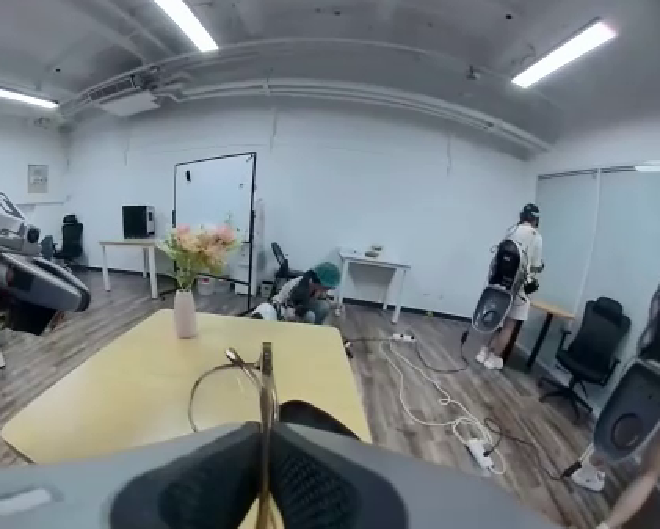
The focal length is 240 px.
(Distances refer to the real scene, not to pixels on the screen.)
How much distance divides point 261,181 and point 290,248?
1113mm

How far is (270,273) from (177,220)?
155.5 centimetres

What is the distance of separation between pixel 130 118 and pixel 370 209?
4.52m

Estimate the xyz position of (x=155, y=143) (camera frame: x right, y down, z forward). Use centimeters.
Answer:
(-279.7, -223.6, 323.2)

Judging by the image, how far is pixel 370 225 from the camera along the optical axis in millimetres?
3580

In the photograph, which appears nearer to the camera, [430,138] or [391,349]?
[391,349]

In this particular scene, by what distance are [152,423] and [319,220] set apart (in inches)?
133.95

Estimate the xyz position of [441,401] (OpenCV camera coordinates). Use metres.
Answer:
(0.911, 0.996, 1.637)

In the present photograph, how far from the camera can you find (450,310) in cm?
376.6

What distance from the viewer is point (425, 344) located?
2.64 meters

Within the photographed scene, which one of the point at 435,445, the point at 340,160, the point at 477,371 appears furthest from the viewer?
the point at 340,160

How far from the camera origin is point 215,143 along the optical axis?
10.906 feet

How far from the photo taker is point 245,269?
10.923ft

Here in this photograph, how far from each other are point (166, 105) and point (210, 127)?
1.04 m

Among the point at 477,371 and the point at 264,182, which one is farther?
the point at 264,182

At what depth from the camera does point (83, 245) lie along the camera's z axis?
324.9cm

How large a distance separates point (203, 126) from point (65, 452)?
4347 millimetres

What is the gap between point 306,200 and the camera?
349.3 centimetres

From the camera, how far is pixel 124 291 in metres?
2.66

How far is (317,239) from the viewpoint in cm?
355.0

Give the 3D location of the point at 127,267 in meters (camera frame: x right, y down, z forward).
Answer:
(-3.737, -0.090, 3.431)

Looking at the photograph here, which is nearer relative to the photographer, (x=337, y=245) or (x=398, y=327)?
(x=398, y=327)

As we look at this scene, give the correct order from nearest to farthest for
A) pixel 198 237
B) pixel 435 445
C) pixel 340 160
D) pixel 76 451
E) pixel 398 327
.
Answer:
1. pixel 76 451
2. pixel 198 237
3. pixel 435 445
4. pixel 398 327
5. pixel 340 160
